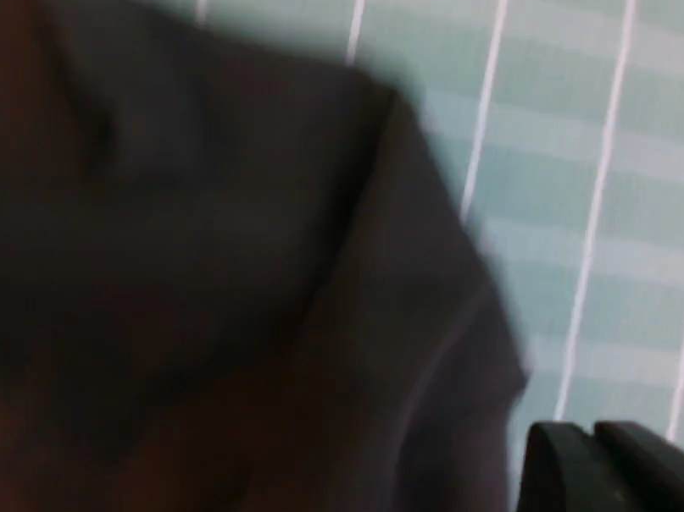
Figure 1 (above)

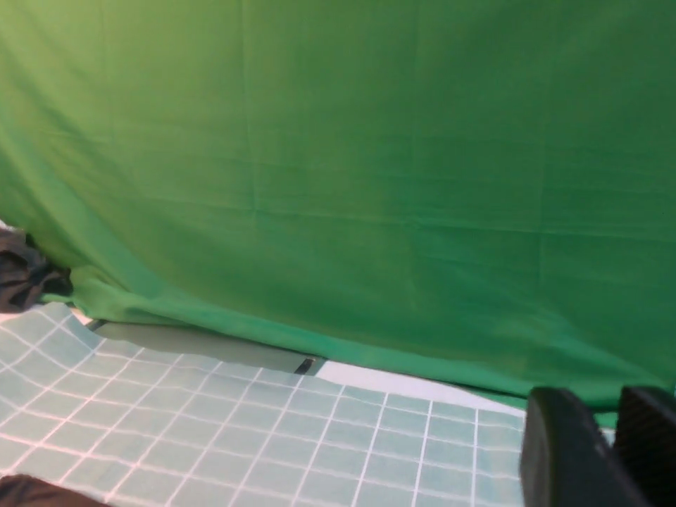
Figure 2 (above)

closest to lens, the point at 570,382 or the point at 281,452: the point at 281,452
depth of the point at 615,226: 62.2 cm
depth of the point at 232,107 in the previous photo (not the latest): 23.5 cm
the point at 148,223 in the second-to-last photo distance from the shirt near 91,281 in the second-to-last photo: 2.3 cm
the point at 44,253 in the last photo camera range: 88.6 cm
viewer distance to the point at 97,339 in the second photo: 74.2 cm
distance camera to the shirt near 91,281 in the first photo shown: 21.3 cm
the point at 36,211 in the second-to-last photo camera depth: 20.7 cm
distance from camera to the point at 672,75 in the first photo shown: 27.0 cm
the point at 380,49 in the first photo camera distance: 24.0 cm
